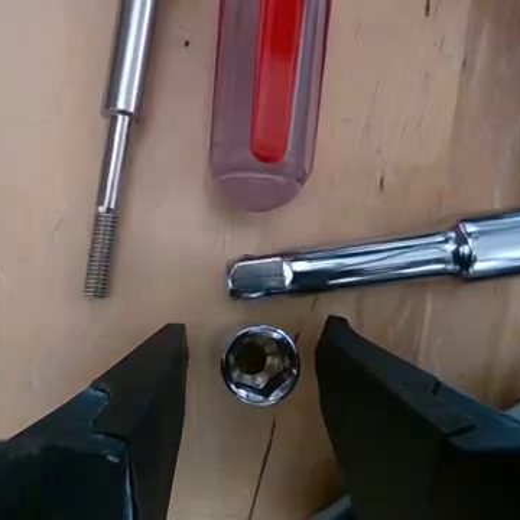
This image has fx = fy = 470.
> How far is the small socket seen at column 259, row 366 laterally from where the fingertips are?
Right by 0.1 cm
